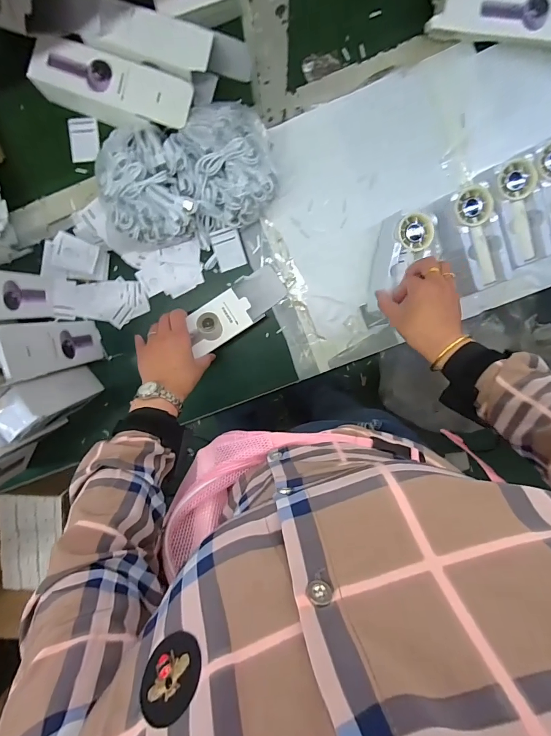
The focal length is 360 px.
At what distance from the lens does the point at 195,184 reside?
1.871ft

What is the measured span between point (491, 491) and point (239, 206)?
50.6cm

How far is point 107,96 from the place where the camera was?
54.2 cm

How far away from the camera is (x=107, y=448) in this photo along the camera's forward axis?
1.314ft

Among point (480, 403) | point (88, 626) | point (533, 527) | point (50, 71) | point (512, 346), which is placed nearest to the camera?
point (533, 527)

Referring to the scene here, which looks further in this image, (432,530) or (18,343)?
(18,343)

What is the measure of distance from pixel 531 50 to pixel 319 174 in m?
0.362

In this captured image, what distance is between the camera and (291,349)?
25.17 inches

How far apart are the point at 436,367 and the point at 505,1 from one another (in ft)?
1.784

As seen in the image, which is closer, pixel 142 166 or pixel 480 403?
pixel 480 403

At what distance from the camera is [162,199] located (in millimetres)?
549

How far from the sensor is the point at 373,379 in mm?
1394

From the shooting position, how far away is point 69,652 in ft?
0.784

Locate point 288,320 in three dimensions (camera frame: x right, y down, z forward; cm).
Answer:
(2.3, -8.3, 63.3)

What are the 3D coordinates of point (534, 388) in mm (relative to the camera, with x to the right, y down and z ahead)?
(267, 21, 372)

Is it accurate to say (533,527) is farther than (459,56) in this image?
No

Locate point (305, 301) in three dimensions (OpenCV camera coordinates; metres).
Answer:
(0.052, -0.115, 0.631)

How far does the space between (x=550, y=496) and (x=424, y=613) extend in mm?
96

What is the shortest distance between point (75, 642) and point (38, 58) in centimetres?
72.6

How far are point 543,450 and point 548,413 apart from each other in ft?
0.126

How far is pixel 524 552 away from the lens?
0.170 metres

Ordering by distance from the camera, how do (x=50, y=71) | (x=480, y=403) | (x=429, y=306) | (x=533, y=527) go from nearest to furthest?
(x=533, y=527) → (x=480, y=403) → (x=429, y=306) → (x=50, y=71)

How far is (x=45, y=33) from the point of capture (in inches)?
20.06
